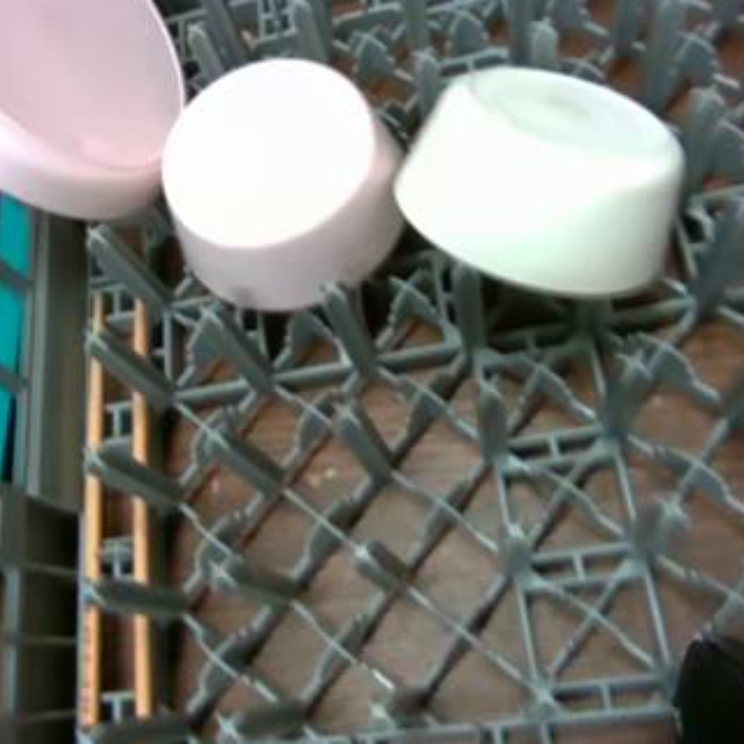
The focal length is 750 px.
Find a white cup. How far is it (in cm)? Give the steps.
Pixel: (541, 179)
Edges: (418, 138), (671, 223)
Span in pixels = √((671 - 418)² + (223 - 138)²) = 267 px
Real span ≈ 10.4 cm
Distance = focal length · real span / span in pixels = 750 · 10.4 / 267 = 29.2 cm
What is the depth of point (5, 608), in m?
0.350
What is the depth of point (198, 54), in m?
0.366
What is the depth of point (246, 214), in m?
0.325
